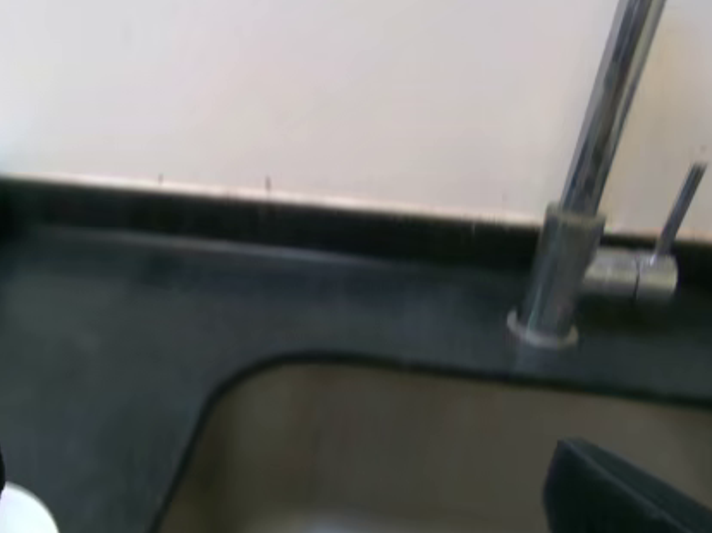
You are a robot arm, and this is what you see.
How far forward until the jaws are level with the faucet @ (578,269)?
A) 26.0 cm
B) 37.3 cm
A)
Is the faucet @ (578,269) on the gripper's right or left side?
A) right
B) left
A)
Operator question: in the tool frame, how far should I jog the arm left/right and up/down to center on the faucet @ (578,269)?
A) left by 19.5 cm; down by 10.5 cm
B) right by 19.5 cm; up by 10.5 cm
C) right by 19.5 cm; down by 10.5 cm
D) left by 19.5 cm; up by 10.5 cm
C)
